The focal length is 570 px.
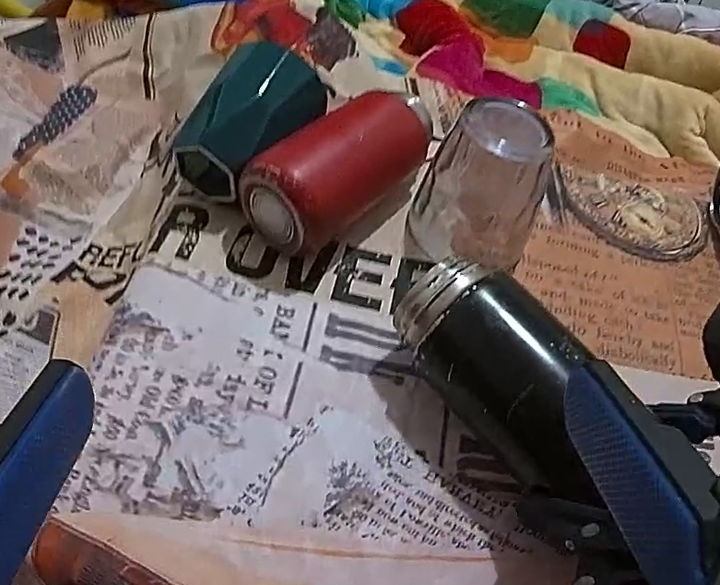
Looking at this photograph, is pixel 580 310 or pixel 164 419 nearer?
pixel 164 419

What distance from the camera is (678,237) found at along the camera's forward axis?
14.90 inches

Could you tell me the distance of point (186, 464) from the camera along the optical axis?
23.8 cm

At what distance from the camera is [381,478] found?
0.817 ft

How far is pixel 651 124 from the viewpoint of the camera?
2.111ft

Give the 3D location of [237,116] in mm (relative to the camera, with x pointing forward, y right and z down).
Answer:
(297, -68, -96)

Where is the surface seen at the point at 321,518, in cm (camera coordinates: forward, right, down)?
(23.4, -1.6, 9.9)

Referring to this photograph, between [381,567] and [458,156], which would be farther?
[458,156]

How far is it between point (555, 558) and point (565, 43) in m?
0.727

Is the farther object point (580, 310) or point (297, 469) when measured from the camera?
point (580, 310)

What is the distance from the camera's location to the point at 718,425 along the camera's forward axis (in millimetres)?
205

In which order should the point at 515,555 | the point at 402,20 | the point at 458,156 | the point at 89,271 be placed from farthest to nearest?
the point at 402,20, the point at 89,271, the point at 458,156, the point at 515,555

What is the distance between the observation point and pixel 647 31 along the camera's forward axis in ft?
2.325

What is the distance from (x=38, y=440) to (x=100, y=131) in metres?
0.506

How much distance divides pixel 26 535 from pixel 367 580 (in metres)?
0.172

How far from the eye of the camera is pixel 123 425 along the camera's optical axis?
0.242m

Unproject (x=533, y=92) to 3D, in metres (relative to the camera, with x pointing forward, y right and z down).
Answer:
(0.643, 0.216, -0.239)

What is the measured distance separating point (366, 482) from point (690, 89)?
0.694 metres

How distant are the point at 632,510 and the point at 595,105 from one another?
2.251 feet

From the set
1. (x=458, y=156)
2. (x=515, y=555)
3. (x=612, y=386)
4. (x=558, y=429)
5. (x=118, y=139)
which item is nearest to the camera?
(x=612, y=386)

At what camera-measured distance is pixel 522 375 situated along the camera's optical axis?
22.0 cm

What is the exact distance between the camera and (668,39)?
0.692 meters

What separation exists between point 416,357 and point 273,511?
9.2cm
